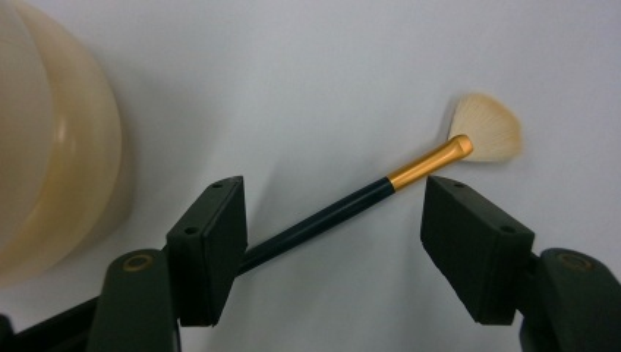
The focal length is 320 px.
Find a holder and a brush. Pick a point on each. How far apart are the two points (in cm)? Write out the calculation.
Holder: at (56, 160), depth ≈ 8.9 cm
Brush: at (344, 210), depth ≈ 12.5 cm
Difference across the image ≈ 8.7 cm
Depth difference = 12.5 - 8.9 = 3.6 cm
Distance = √(difference across the image² + depth difference²) = √(8.7² + 3.6²) = 9.4 cm
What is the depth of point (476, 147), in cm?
12.9
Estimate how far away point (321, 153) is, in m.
0.130
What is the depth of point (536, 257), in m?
0.069
